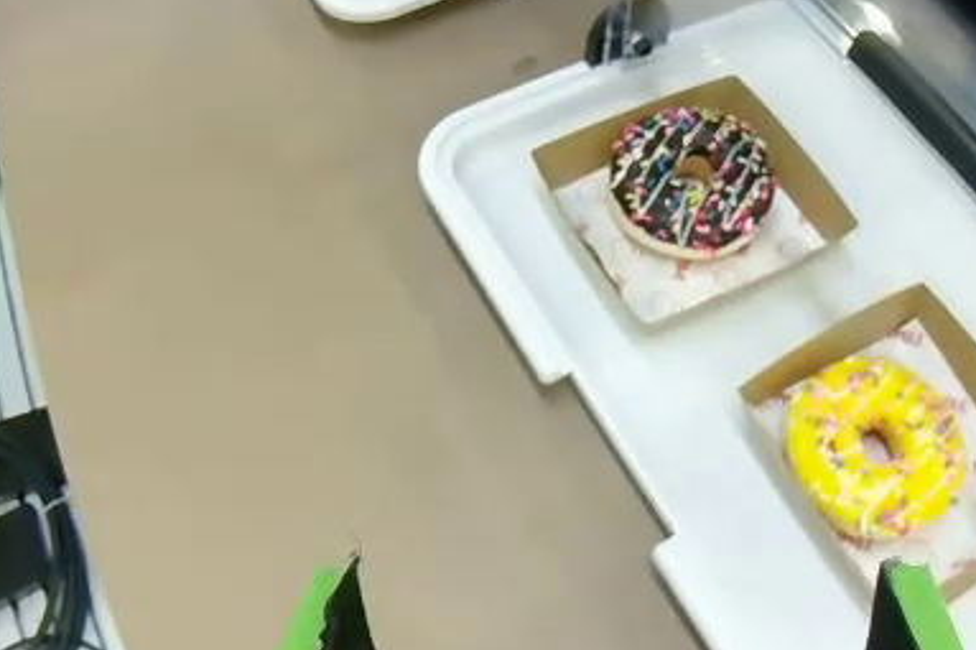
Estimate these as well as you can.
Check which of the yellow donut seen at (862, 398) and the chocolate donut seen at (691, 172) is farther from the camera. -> the chocolate donut
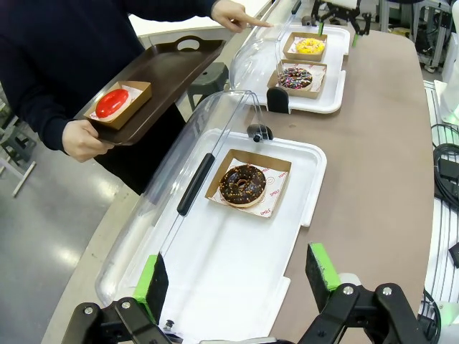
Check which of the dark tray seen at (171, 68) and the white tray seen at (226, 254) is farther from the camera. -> the dark tray
